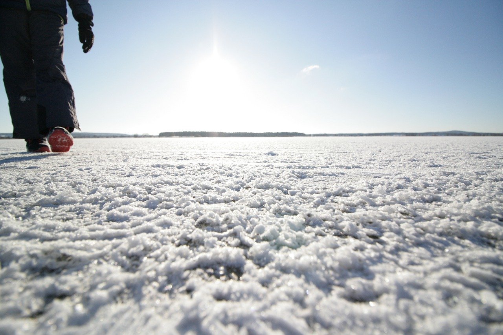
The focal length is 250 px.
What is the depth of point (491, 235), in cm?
60.4
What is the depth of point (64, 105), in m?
1.412
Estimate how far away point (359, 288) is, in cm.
49.1
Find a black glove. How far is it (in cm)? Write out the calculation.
Pixel: (85, 32)
Endpoints: (83, 14), (87, 50)
Size in pixels = √((87 − 83)² + (50 − 14)²) = 36 px
Actual size ≈ 23.0 cm
Distance = focal length × actual size / size in pixels = 250 × 23.0 / 36 = 159.7 cm
